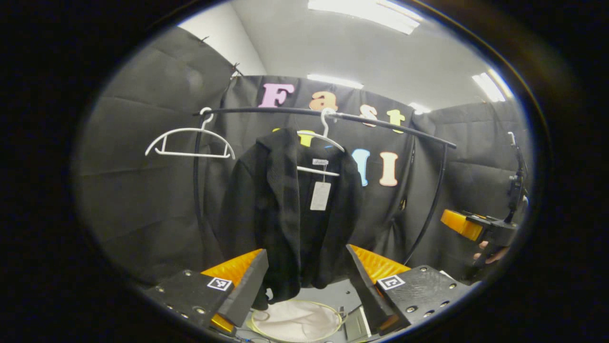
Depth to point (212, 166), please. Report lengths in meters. 1.033
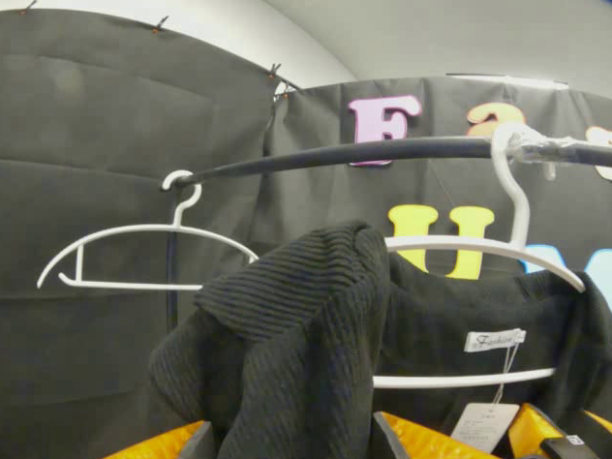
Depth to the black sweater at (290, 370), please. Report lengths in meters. 0.104
